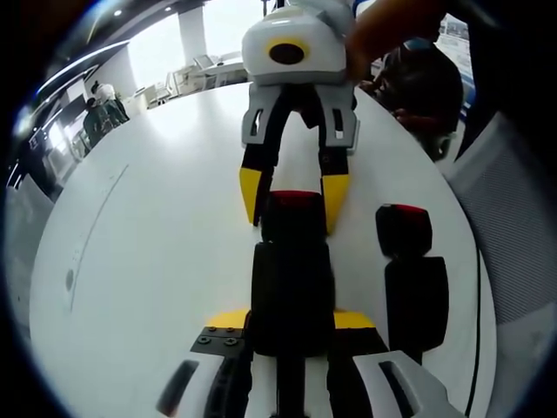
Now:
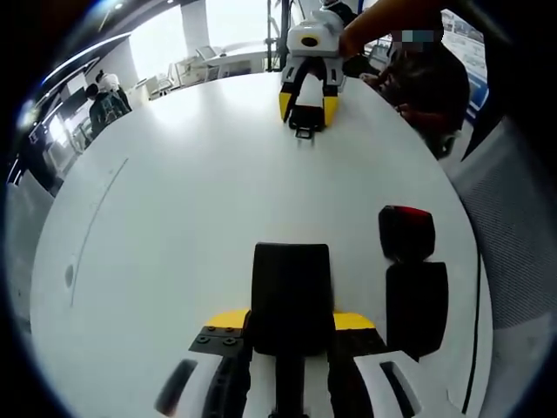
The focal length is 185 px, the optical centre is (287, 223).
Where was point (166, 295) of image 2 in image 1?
[166, 298]
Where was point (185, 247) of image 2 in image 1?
[185, 251]
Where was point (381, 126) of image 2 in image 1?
[376, 130]
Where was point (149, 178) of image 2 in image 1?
[149, 185]
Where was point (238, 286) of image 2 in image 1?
[237, 287]
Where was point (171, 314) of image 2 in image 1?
[170, 317]
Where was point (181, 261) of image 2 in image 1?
[181, 264]
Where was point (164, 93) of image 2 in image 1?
[162, 102]
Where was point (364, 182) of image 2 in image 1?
[360, 184]
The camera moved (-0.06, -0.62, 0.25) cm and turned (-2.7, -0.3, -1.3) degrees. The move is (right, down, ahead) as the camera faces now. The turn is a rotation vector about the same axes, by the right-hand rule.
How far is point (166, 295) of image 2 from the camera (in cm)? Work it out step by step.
Match in image 1: (166, 298)
Lens distortion: too large to triangulate
Depth by eye ~ 12.7 cm
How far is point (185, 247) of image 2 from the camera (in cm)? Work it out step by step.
Match in image 1: (185, 251)
Lens distortion: too large to triangulate
Depth by eye ~ 15.1 cm
